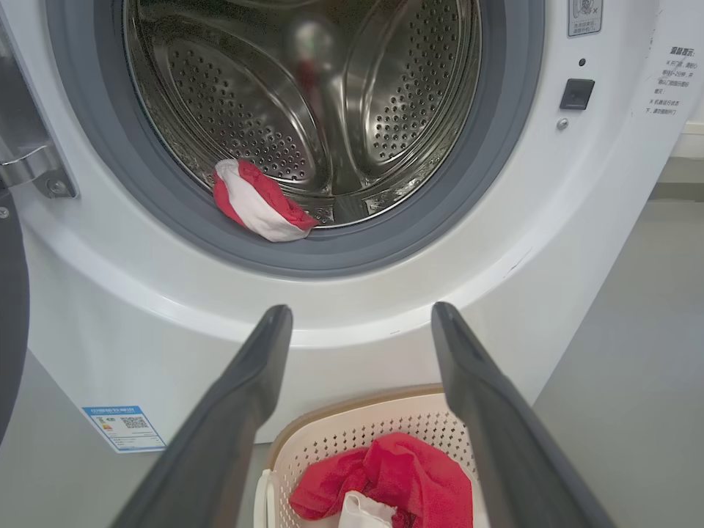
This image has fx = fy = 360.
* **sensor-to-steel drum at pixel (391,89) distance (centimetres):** 55.7
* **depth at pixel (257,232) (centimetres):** 35.6
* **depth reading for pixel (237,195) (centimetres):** 35.4
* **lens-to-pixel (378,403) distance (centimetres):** 42.9
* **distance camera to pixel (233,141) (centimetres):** 63.5
